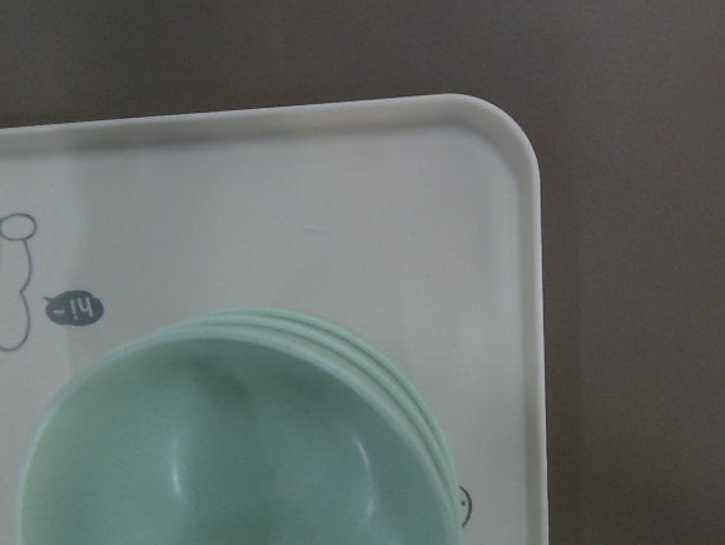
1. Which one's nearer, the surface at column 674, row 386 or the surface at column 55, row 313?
surface at column 674, row 386
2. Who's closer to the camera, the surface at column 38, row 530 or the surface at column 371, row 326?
surface at column 38, row 530
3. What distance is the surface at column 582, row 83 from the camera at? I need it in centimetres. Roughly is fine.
22
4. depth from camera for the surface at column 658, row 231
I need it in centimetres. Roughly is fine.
22
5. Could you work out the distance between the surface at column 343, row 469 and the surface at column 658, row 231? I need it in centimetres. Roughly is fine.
15
